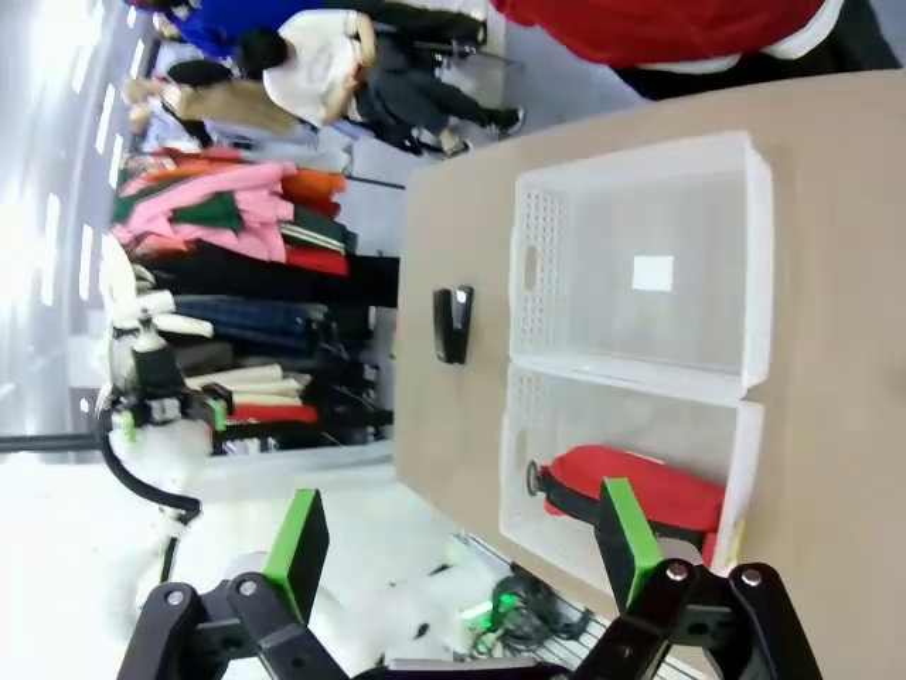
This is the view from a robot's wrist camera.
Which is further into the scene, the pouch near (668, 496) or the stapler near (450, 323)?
The stapler.
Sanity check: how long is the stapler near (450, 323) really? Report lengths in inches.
4.7 inches.
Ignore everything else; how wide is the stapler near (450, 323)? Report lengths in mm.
54 millimetres.
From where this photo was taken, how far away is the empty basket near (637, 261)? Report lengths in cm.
51.6 centimetres.
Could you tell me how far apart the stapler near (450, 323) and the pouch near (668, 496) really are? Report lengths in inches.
17.1 inches.
